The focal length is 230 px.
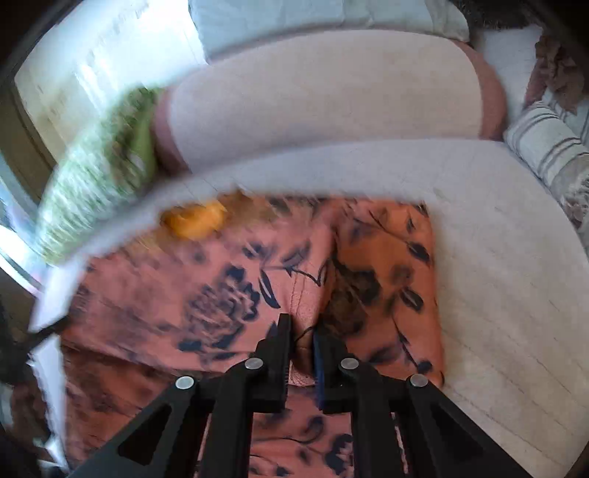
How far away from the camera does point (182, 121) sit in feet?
1.206

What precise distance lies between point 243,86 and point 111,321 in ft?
1.418

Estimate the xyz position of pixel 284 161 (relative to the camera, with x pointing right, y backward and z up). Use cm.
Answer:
(-1.9, -33.9, 15.3)

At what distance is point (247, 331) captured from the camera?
0.159 metres

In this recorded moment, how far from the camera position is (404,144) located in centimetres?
30.9

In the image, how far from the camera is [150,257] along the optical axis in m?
0.241

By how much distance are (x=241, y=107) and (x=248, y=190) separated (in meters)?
0.186

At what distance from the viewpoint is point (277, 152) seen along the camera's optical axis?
14.39 inches

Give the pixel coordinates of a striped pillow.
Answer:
(545, 147)

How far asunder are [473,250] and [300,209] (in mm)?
187

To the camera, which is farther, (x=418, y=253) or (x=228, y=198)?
(x=228, y=198)

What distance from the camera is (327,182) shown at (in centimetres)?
28.5

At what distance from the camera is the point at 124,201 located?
1.265 ft

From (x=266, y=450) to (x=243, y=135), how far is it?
454 mm

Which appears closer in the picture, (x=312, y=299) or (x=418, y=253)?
(x=312, y=299)

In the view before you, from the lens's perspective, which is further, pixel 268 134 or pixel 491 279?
pixel 268 134

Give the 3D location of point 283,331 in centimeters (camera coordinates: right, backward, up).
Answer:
(-0.7, -10.8, -3.7)

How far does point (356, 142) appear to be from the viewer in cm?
33.5

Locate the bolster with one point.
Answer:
[331,95]
